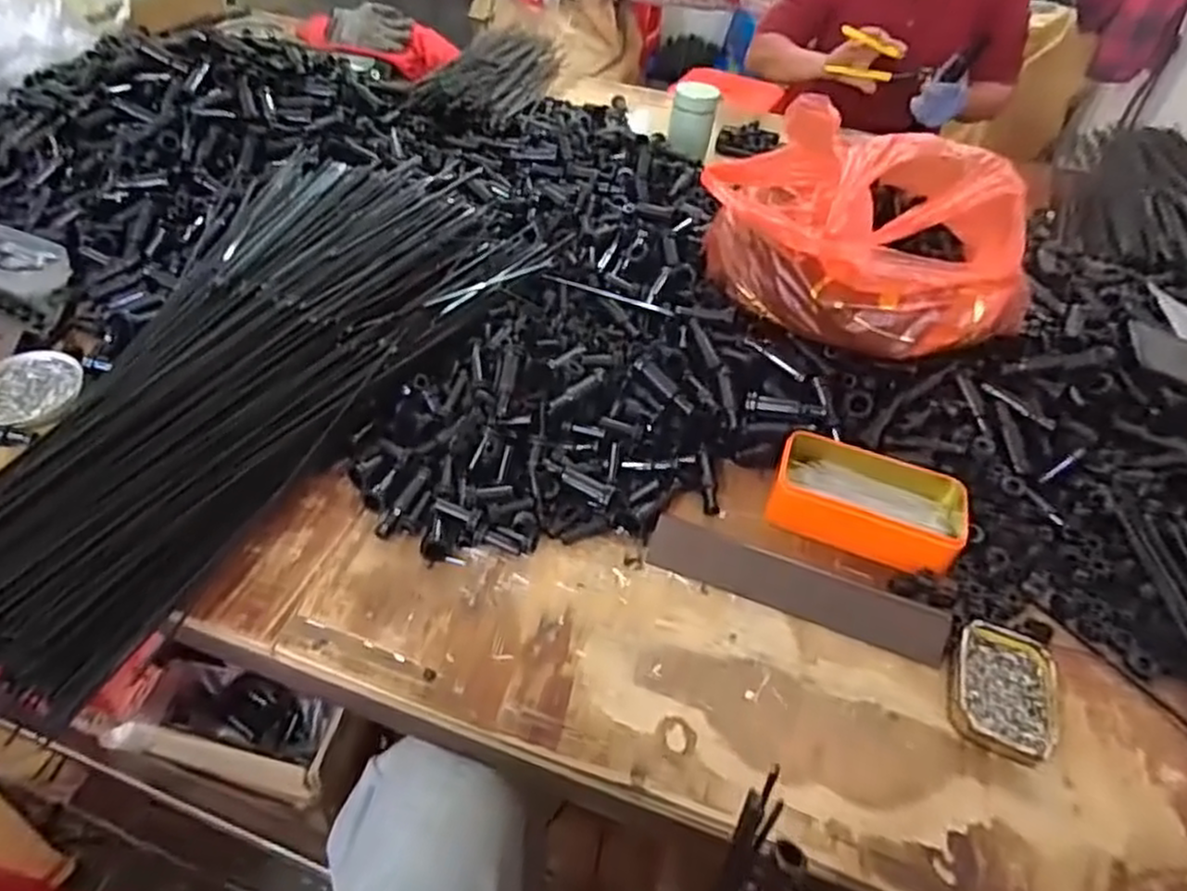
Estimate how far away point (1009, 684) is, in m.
0.502
